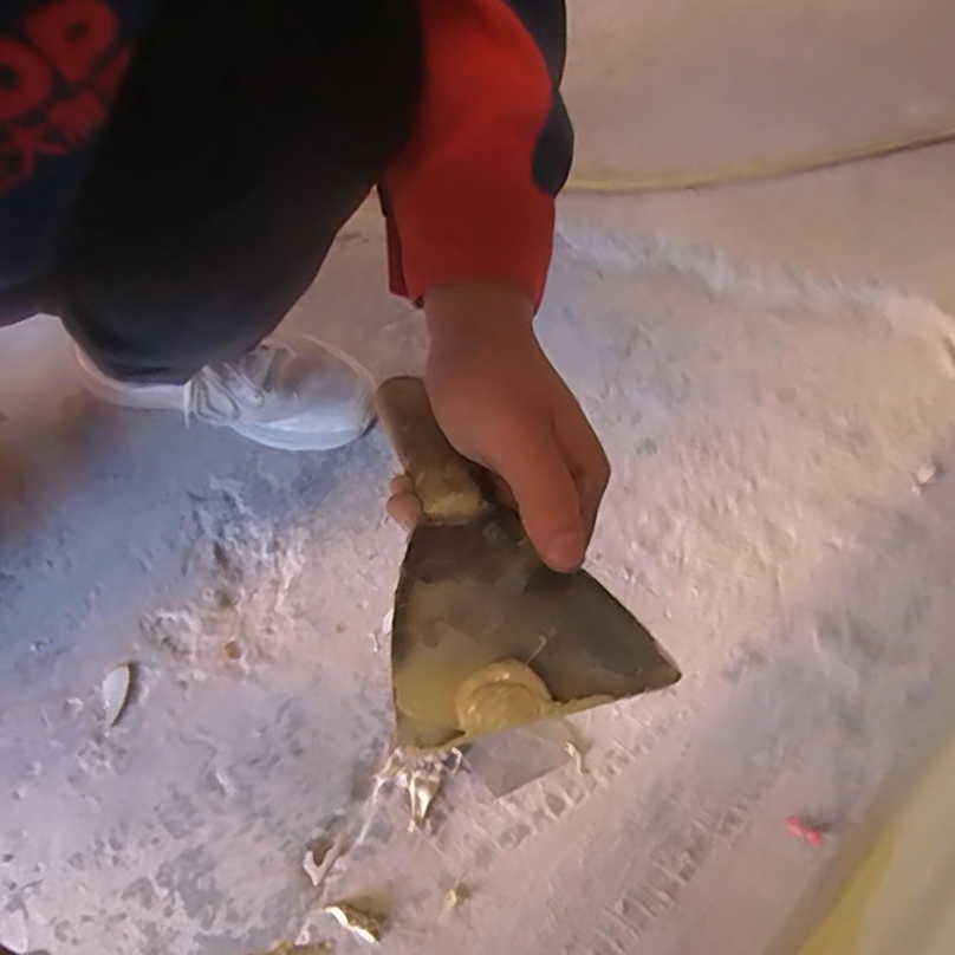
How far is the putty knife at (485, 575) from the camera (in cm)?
28.5
